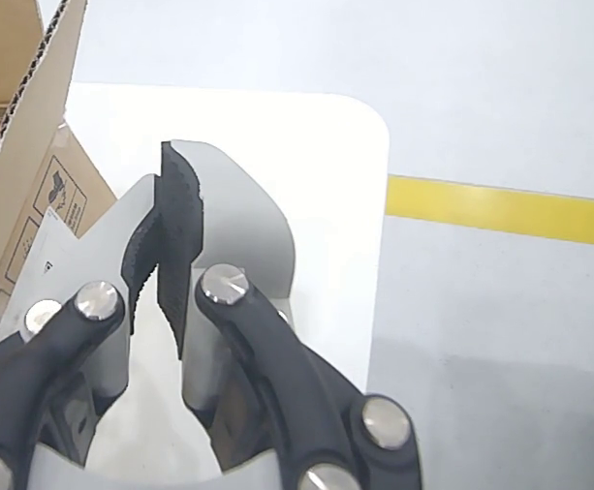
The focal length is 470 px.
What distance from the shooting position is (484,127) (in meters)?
1.15

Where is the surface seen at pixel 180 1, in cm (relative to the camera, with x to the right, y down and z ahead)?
(-37.0, -78.4, 139.1)

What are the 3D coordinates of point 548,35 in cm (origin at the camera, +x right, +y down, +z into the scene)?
(62.1, -52.0, 126.8)

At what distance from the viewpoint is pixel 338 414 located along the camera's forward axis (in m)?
0.08

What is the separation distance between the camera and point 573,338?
95.4 cm

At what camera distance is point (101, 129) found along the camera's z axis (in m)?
0.42

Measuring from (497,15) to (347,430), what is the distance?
1.47 meters

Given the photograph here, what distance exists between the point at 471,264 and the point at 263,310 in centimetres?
97.5

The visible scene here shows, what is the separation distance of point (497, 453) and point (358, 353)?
0.66m

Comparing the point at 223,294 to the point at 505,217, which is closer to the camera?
the point at 223,294

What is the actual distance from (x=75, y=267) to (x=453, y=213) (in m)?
1.03

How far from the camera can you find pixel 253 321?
8.7 centimetres

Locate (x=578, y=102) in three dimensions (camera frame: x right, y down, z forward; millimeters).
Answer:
(621, -320, 1175)

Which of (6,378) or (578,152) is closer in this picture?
(6,378)

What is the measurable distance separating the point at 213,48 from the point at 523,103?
2.595 feet

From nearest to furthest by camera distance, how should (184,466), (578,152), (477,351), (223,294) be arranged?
(223,294)
(184,466)
(477,351)
(578,152)

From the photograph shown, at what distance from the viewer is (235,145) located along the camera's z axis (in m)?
0.40

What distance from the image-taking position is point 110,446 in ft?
1.01

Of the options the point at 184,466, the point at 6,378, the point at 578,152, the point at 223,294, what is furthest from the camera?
the point at 578,152

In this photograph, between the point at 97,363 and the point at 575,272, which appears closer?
the point at 97,363

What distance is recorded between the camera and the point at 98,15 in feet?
4.52

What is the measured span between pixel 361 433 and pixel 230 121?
372mm

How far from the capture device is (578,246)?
40.35 inches
